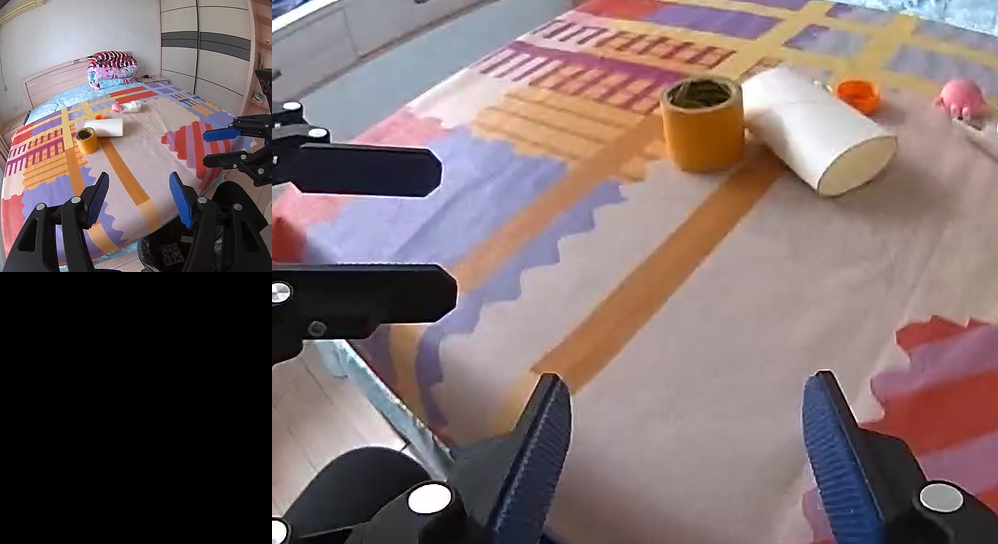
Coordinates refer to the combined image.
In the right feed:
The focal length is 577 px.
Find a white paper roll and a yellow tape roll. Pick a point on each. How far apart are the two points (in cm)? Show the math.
White paper roll: pixel (821, 138), depth ≈ 29.7 cm
Yellow tape roll: pixel (703, 124), depth ≈ 31.0 cm
Offset across the image ≈ 6.3 cm
Depth offset = 31.0 - 29.7 = 1.3 cm
Straight-line distance = √(offset across the image² + depth offset²) = √(6.3² + 1.3²) = 6.4 cm
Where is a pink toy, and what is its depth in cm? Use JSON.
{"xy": [961, 98], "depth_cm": 34.3}
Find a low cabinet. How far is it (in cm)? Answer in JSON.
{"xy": [399, 7], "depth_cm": 135.0}
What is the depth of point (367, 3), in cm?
125.9
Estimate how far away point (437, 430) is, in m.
0.27
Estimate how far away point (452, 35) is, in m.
1.53
